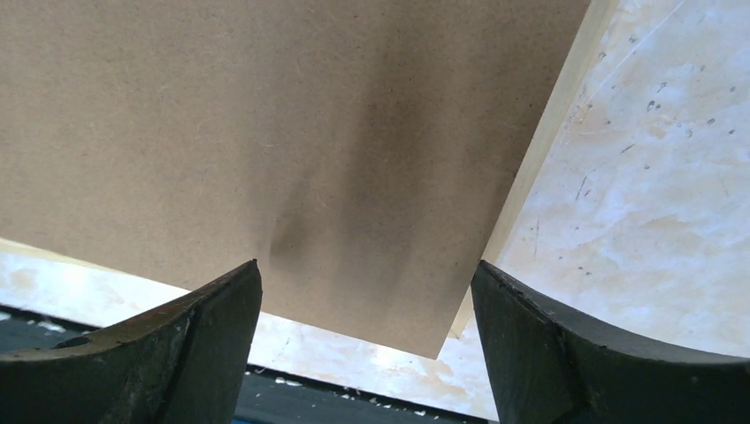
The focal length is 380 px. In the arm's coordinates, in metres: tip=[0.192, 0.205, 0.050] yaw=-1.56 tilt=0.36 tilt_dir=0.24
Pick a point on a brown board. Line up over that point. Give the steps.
Brown board: pixel (295, 134)
Where the gripper would land: (367, 251)
Offset right in the image ≈ -0.026 m
Offset up in the image ≈ 0.047 m
Image right, in the arm's axes = (cos(yaw), sin(yaw)) = (cos(-1.56), sin(-1.56)) = (0.011, -1.000)
Image up, in the arm's axes = (-sin(yaw), cos(yaw)) = (1.000, 0.011)
Move = offset right × image right + offset up × image up = -0.026 × (0.011, -1.000) + 0.047 × (1.000, 0.011) = (0.047, 0.027) m
Goal = tip + move = (0.192, 0.205) + (0.047, 0.027) = (0.239, 0.232) m
Distance to move = √(0.047² + 0.027²) = 0.054 m
Already lined up (within 0.02 m)? 0.054 ≥ 0.02, so no
